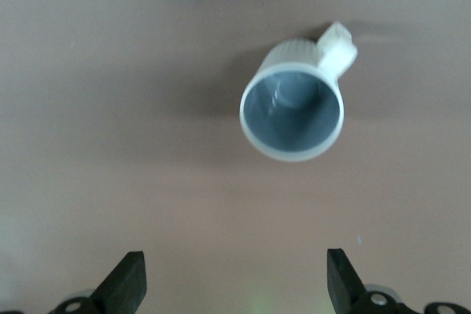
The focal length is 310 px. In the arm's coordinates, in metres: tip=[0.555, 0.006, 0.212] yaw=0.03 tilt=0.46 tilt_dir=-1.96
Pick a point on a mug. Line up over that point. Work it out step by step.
Mug: at (293, 108)
Where the gripper would land: (283, 100)
Gap right in the image ≈ 0.013 m
Gap up in the image ≈ -0.009 m
Image right, in the arm's axes = (cos(yaw), sin(yaw)) = (cos(0.03), sin(0.03)) = (1.000, 0.030)
Image up, in the arm's axes = (-sin(yaw), cos(yaw)) = (-0.030, 1.000)
Move = gap right × image right + gap up × image up = 0.013 × (1.000, 0.030) + (-0.009) × (-0.030, 1.000) = (0.013, -0.009) m
Goal = tip + move = (0.555, 0.006) + (0.013, -0.009) = (0.568, -0.003) m
Length of the move = √(0.013² + (-0.009)²) = 0.016 m
Already lined up (within 0.02 m)? 0.016 < 0.02, so yes
